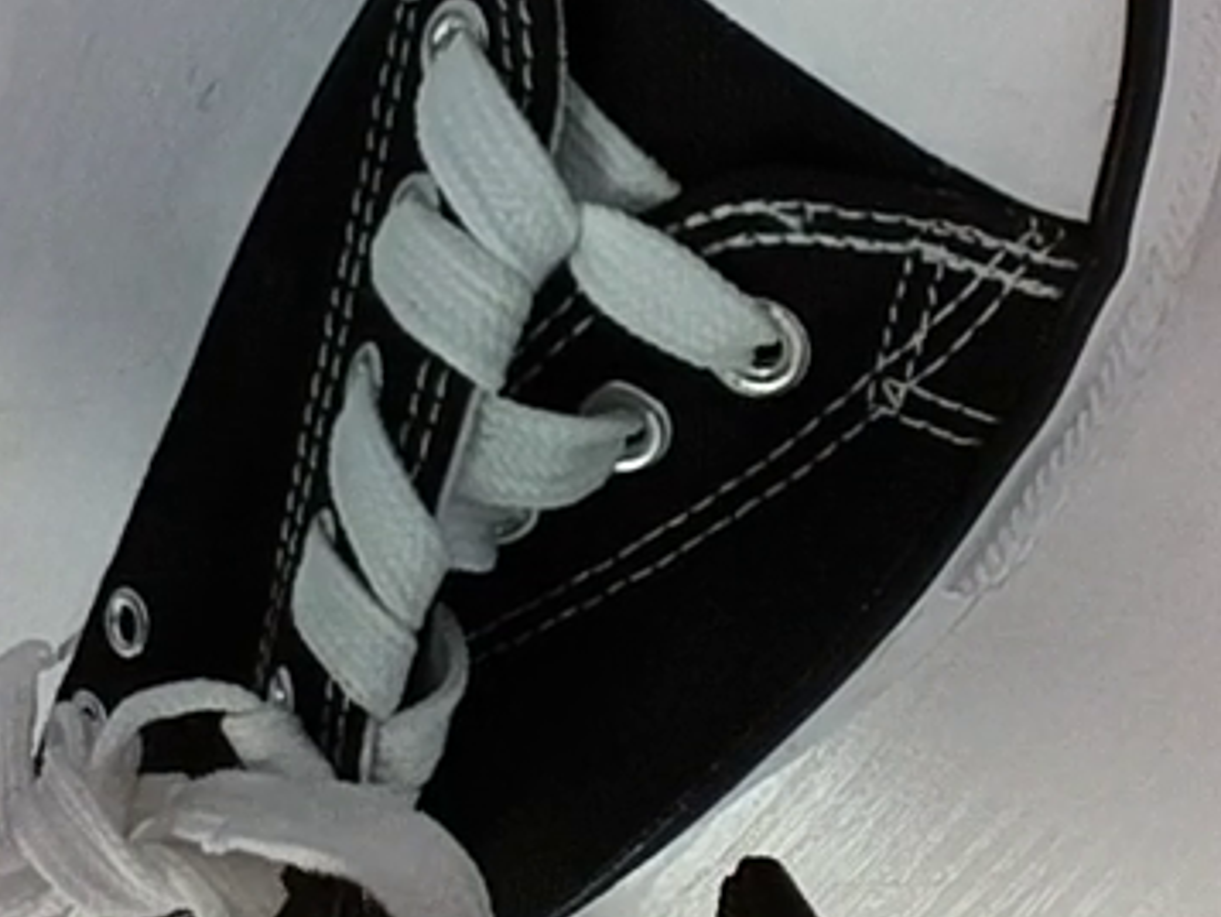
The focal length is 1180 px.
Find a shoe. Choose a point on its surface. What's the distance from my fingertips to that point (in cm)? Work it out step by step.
Where the fingertips would meet: pixel (572, 902), depth ≈ 9.4 cm
Shoe: pixel (696, 292), depth ≈ 9.9 cm
Ahead = object depth − fingertip depth = 9.9 − 9.4 = 0.5 cm
Right of the fingertips ≈ 1.0 cm
Down from the fingertips ≈ -5.3 cm
Distance = √(ahead² + right² + down²) = √(0.5² + 1.0² + (-5.3)²) = 5.4 cm
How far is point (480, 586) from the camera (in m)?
0.122
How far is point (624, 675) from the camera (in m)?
0.117
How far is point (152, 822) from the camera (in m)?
0.095
